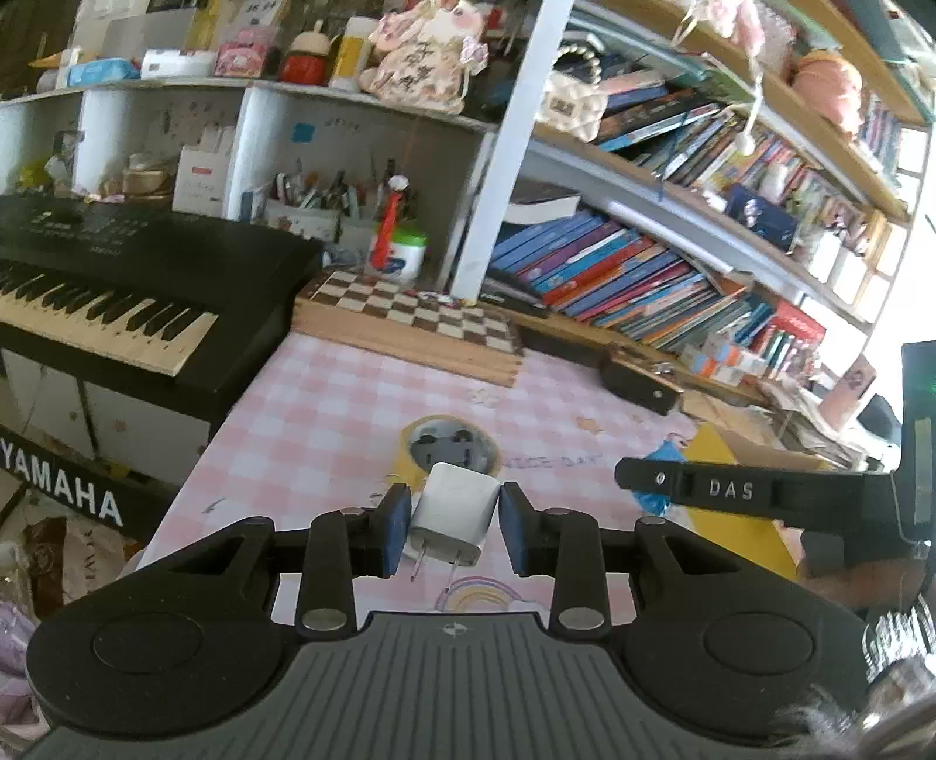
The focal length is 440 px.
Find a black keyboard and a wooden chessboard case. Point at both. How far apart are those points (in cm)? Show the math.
Black keyboard: pixel (161, 307), depth ≈ 42.5 cm
Wooden chessboard case: pixel (355, 310), depth ≈ 49.9 cm
Offset in the image plane ≈ 22.8 cm
Depth offset = 49.9 − 42.5 = 7.4 cm
Distance = √(offset in the image plane² + depth offset²) = √(22.8² + 7.4²) = 24.0 cm
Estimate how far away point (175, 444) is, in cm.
85.4
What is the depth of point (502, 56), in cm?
49.7
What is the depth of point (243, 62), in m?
0.491
